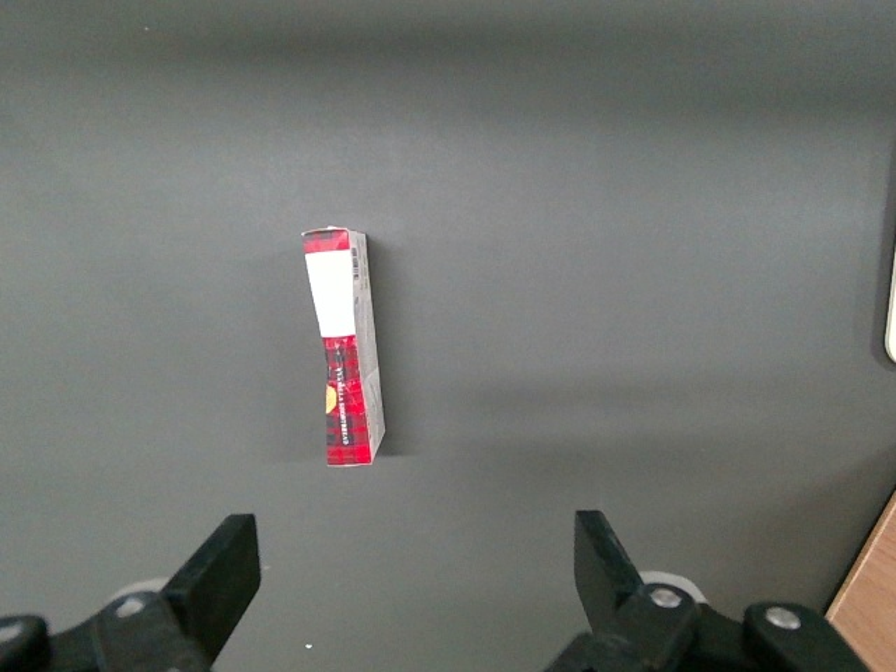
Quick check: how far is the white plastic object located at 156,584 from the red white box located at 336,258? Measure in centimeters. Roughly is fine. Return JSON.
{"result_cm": 44}
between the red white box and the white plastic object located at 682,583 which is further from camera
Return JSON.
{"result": "white plastic object"}
